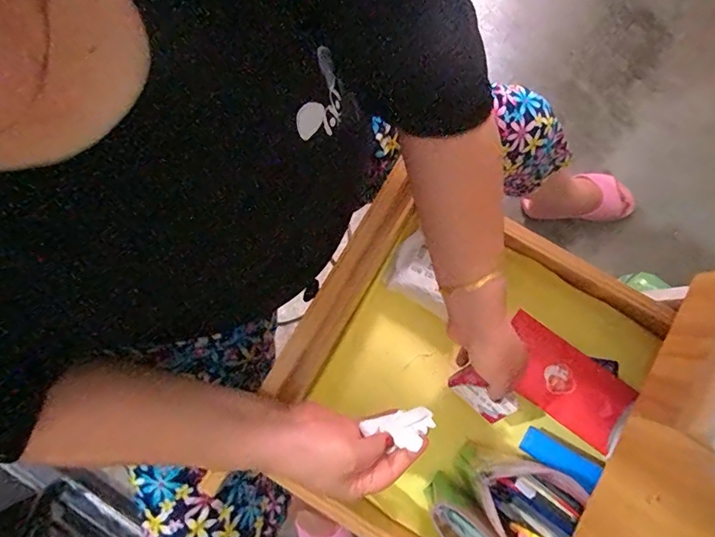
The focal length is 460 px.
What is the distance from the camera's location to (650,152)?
1019 millimetres

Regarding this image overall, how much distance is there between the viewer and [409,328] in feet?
1.867

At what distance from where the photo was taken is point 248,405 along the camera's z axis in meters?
0.403

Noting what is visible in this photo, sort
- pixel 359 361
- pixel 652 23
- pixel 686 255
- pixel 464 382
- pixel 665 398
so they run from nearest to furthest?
pixel 665 398, pixel 464 382, pixel 359 361, pixel 686 255, pixel 652 23

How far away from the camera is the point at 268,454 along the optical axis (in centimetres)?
38.9

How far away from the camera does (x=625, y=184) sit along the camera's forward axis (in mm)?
1017

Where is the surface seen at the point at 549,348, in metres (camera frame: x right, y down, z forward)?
(0.227, 0.093, 0.536)

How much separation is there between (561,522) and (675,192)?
33.22 inches

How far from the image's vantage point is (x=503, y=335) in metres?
0.421

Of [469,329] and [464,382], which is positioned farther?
[464,382]

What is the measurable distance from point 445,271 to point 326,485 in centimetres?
20.2

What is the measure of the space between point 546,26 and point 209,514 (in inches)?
47.42

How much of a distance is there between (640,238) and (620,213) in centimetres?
6.8

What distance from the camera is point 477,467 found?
476 mm

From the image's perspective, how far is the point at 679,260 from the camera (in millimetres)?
938

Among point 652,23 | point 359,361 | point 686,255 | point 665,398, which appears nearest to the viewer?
point 665,398

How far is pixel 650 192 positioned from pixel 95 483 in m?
1.321

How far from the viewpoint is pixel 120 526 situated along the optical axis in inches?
36.00

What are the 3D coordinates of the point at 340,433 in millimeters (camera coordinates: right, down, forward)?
(-14, 139, 398)

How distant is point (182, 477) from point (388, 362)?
251mm

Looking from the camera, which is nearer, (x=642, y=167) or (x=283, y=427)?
(x=283, y=427)

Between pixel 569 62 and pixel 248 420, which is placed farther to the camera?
pixel 569 62

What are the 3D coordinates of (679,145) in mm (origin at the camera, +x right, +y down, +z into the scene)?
(748, -286, 1020)
